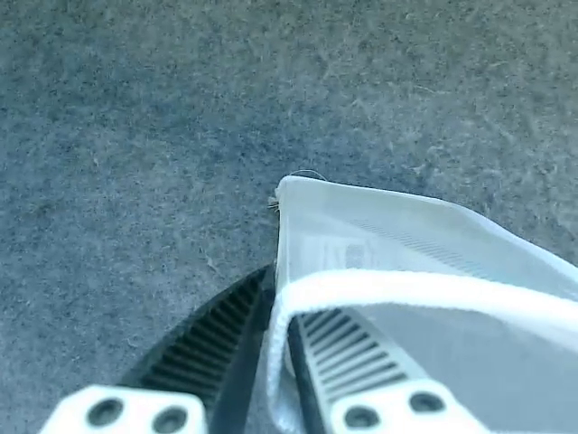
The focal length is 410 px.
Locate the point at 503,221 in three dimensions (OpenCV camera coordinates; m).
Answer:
(0.151, 0.002, 0.290)

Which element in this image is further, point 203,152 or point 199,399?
point 203,152

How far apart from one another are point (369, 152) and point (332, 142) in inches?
1.08

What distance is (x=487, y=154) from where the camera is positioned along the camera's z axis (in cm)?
29.2

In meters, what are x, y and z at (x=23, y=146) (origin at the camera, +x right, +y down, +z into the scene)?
(-0.190, -0.053, 0.292)

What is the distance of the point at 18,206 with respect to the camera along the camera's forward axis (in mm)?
290

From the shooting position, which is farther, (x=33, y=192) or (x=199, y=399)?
(x=33, y=192)

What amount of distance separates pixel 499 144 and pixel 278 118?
159 millimetres

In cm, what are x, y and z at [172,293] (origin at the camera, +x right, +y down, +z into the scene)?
(-8.3, 5.2, 28.7)

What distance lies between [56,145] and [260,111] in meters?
0.147

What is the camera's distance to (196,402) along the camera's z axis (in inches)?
2.95

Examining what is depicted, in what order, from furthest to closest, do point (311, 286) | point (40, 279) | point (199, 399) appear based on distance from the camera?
point (40, 279), point (311, 286), point (199, 399)

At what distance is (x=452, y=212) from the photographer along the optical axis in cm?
28.4

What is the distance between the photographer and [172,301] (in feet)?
0.942

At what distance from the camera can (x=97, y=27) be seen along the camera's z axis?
29.6 centimetres

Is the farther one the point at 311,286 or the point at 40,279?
the point at 40,279

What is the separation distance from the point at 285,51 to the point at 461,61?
5.00 inches

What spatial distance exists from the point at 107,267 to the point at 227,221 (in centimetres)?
9.0

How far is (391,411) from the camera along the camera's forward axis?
7.1 centimetres

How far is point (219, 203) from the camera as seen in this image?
0.290 m

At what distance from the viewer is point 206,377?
0.278 ft

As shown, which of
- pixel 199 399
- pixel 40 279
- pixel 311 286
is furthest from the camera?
pixel 40 279

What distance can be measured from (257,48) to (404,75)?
0.351 feet
